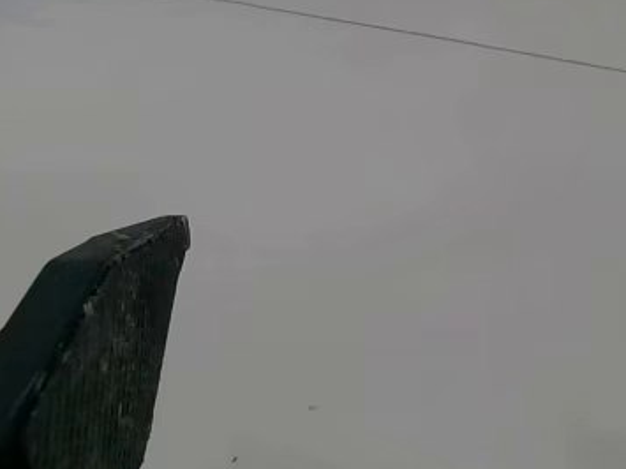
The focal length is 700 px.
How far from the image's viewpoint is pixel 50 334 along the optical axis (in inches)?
2.69

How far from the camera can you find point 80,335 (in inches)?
2.75

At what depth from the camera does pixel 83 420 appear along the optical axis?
2.77 inches

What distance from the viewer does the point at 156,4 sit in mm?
363

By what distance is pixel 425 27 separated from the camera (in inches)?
12.93

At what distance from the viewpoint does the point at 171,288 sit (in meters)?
0.10

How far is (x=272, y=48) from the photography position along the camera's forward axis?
0.32 m

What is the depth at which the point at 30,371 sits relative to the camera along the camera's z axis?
0.06m

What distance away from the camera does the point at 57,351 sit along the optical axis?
0.07m
